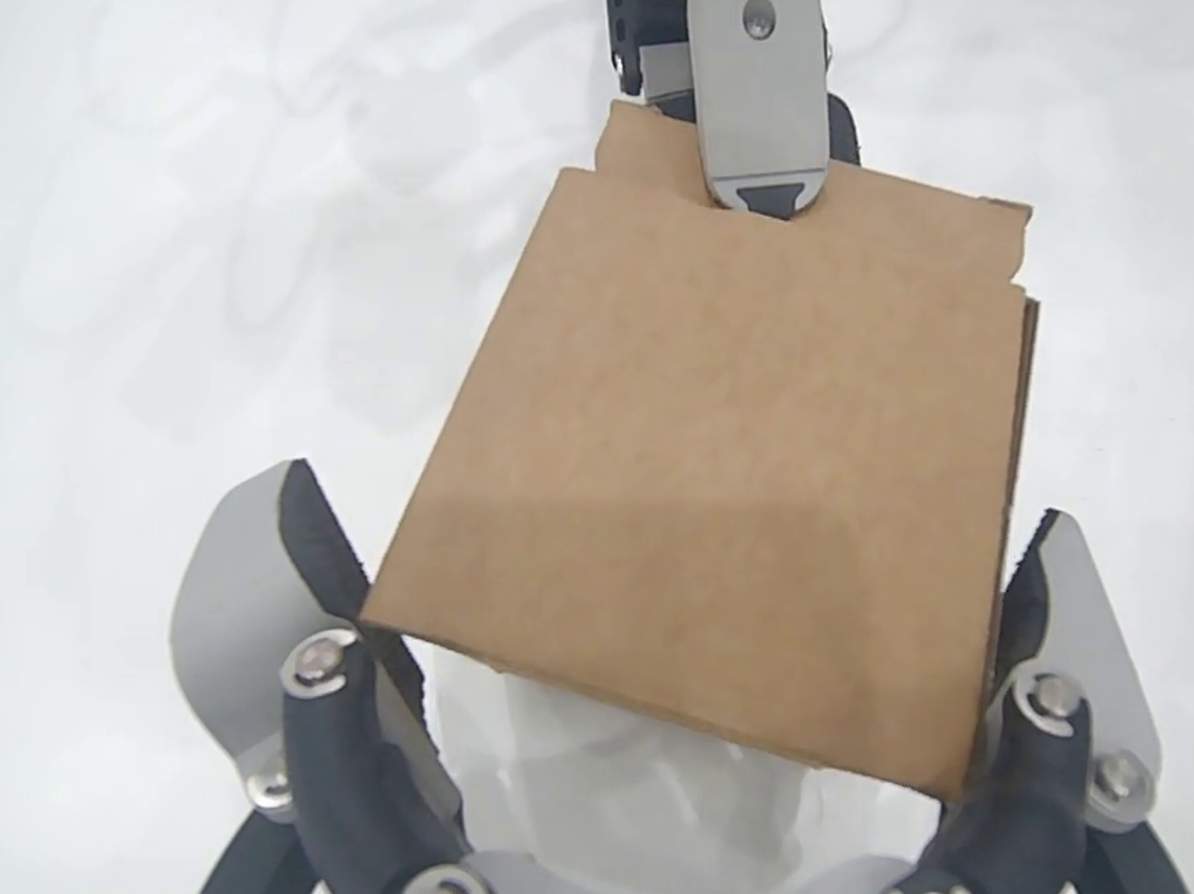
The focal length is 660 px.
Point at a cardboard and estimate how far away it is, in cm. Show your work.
Position in the image: (720, 478)
Endpoints: (470, 369), (1009, 511)
Apparent span = sqrt((1009 - 470)**2 + (511 - 369)**2) = 557 px
Physical span ~ 8.4 cm
Depth = focal length * physical span / apparent span = 660 * 8.4 / 557 = 10.0 cm
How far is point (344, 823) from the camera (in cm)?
6.7
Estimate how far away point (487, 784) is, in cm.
15.3
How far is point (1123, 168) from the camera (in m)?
0.222
